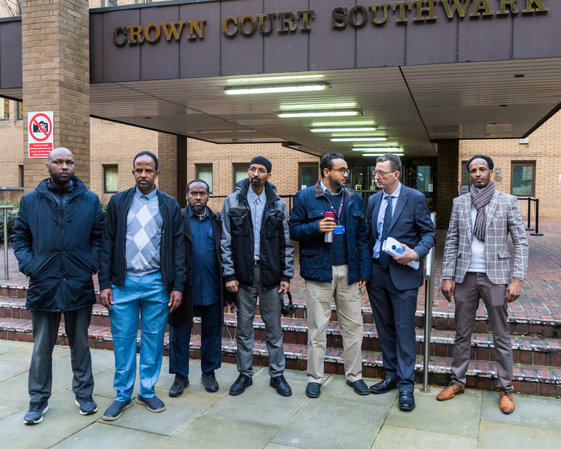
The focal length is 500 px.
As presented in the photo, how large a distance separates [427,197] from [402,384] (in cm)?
1743

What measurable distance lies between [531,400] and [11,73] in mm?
8575

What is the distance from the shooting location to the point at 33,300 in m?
3.68

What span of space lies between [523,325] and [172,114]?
29.8 ft

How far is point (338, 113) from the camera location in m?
10.9

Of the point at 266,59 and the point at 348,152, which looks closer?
the point at 266,59

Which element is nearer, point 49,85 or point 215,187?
point 49,85

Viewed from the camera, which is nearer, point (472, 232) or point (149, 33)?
point (472, 232)

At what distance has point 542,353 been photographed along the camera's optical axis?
447 centimetres

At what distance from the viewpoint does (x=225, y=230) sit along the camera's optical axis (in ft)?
13.9

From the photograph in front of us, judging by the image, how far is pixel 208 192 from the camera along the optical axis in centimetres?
451

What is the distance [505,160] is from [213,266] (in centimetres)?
1913

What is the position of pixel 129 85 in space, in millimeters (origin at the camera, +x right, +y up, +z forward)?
(-2514, 2319, 8336)

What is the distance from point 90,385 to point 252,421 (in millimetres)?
1329

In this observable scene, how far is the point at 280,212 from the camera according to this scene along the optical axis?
423 cm

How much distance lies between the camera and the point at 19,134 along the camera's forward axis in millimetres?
24688

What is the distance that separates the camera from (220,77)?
24.9 feet

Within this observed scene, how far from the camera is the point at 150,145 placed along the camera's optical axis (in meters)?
23.0

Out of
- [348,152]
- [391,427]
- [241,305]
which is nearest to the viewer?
[391,427]

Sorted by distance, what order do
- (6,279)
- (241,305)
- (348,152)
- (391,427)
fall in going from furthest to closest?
(348,152) > (6,279) > (241,305) > (391,427)

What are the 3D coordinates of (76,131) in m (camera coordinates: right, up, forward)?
(-3.13, 1.42, 7.68)

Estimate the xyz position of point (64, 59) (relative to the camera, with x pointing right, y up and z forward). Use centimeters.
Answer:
(-319, 244, 741)

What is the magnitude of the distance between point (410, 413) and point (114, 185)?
74.0 ft
